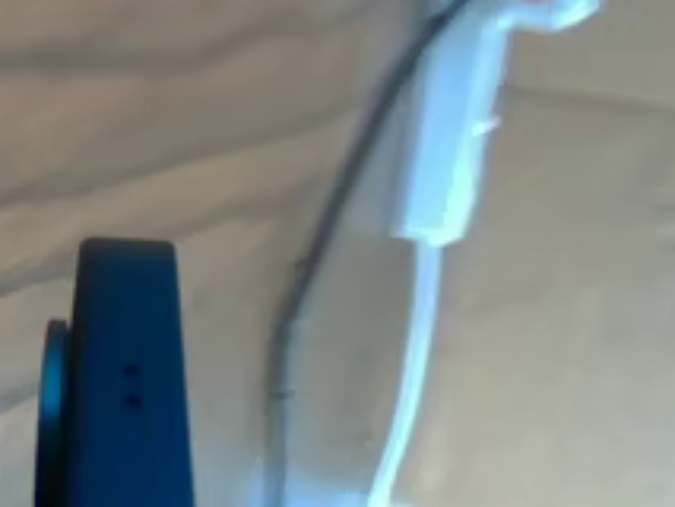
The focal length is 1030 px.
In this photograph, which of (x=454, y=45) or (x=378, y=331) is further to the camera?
(x=378, y=331)

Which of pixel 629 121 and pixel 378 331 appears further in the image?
pixel 629 121

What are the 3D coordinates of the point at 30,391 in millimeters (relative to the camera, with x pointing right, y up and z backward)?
(-45, -20, -145)

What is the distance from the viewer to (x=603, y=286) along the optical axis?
2.980ft

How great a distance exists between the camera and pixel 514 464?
38.39 inches

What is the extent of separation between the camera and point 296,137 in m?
0.275

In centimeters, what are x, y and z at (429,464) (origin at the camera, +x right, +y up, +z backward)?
(7.9, -19.5, -99.8)

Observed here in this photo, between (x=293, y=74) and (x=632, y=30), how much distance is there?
64.1cm

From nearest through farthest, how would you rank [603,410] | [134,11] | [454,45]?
[134,11] < [454,45] < [603,410]

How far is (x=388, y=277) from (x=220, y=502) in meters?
0.242

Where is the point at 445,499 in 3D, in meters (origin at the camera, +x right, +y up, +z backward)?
(0.094, -0.228, -1.004)

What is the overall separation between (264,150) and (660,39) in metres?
0.661

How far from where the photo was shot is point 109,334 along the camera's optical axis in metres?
0.077

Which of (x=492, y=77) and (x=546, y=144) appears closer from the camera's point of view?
(x=492, y=77)

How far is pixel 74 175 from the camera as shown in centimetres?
14.6

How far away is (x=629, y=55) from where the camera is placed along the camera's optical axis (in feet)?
2.789

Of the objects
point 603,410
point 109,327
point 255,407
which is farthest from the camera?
point 603,410

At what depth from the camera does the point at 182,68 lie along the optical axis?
0.595 ft

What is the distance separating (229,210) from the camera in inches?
8.89

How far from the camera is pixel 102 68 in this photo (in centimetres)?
14.8

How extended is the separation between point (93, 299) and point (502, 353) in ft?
2.905

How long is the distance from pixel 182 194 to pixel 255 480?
0.139 metres

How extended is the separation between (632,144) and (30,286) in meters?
0.782
